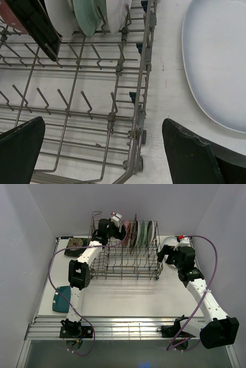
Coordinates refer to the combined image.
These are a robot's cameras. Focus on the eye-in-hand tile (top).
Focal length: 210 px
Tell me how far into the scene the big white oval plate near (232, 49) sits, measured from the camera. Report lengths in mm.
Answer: approx. 412 millimeters
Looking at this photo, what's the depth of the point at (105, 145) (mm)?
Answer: approx. 391 millimeters
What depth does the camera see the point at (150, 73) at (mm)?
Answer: approx. 432 millimeters
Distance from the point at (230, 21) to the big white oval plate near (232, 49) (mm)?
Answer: approx. 65 millimeters
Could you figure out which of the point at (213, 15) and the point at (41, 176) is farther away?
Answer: the point at (213, 15)
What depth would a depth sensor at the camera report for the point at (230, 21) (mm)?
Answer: approx. 432 millimeters
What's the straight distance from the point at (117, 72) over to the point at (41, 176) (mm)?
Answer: approx. 252 millimeters
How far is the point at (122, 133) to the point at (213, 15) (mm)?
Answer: approx. 306 millimeters
